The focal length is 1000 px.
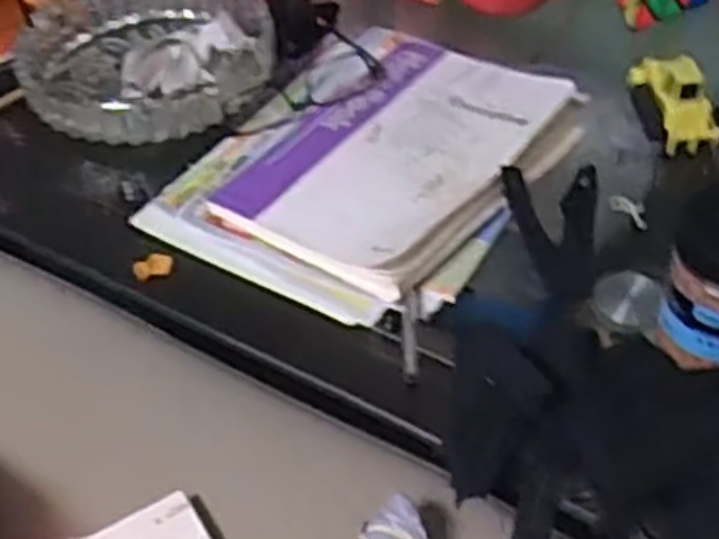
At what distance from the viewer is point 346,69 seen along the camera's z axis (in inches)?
33.49

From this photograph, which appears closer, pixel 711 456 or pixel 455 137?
pixel 711 456

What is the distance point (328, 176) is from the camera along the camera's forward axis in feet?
2.49

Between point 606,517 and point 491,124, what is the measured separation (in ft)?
1.11

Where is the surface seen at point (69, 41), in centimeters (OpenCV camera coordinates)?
(-26.8, -21.1, 93.2)

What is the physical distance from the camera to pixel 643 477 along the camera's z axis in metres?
0.55

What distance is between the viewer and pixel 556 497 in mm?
560

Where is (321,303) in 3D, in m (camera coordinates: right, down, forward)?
(-0.026, 0.024, 0.699)

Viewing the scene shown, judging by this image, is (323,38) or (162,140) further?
(323,38)

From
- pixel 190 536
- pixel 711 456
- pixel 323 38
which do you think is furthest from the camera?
pixel 323 38

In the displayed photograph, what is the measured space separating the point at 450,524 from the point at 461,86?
1.234ft

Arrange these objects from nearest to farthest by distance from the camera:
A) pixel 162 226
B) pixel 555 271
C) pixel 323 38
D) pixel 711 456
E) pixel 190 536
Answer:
pixel 711 456
pixel 190 536
pixel 555 271
pixel 162 226
pixel 323 38

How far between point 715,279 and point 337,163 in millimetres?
305

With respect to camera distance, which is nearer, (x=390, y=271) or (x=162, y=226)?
(x=390, y=271)

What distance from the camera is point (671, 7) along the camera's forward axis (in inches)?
37.75

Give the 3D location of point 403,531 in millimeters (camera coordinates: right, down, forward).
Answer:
(26, 154, 584)

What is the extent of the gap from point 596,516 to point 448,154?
12.32 inches

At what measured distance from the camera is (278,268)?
0.72 meters

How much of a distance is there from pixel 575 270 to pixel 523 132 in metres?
0.13

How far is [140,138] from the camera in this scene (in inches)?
32.16

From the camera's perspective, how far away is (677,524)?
539 millimetres

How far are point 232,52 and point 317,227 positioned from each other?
209 millimetres

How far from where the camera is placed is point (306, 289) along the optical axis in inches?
27.85
